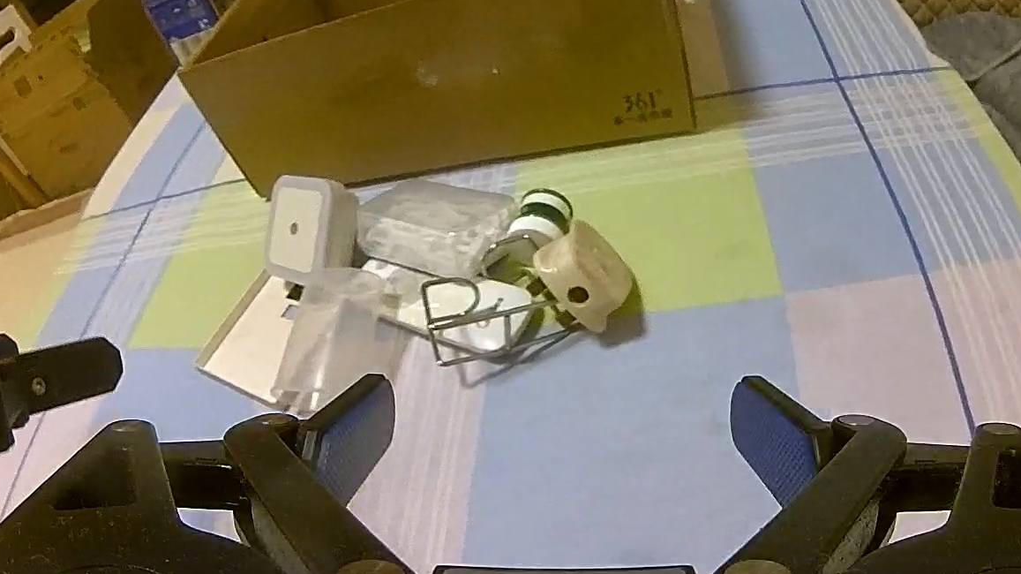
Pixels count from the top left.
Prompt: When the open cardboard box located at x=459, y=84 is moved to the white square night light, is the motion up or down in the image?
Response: down

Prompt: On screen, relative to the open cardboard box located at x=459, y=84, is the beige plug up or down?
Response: down

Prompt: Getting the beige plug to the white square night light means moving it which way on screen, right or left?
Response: left

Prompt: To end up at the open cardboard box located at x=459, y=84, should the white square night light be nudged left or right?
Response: right

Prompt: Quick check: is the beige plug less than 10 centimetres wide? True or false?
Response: true

